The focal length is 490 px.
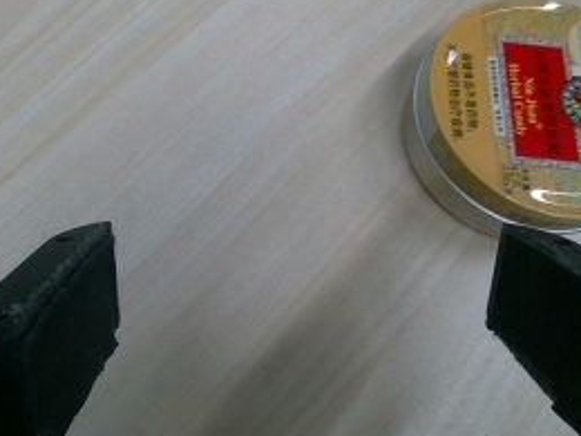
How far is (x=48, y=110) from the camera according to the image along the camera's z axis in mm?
143

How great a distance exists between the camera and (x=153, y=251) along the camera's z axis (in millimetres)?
134

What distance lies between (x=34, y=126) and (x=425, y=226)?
0.121 meters

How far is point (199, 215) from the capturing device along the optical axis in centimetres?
13.9

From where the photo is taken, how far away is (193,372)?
126 millimetres

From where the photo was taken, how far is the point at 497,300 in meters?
0.095

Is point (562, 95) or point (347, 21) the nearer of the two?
point (562, 95)

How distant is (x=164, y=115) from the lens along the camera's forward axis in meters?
0.147

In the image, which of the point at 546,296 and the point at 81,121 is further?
the point at 81,121

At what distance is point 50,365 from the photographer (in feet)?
0.218

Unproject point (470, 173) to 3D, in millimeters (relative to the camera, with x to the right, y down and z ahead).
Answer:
(46, -12, 128)

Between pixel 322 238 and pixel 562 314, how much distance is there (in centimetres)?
7.2

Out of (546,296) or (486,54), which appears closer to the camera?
(546,296)

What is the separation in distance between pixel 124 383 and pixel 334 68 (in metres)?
0.115

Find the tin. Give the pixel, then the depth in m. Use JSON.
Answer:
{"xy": [541, 112], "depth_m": 0.136}

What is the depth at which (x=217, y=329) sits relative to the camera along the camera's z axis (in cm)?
13.0

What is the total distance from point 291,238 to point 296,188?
15mm

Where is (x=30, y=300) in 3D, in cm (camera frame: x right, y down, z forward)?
(-3.6, 1.1, 6.5)
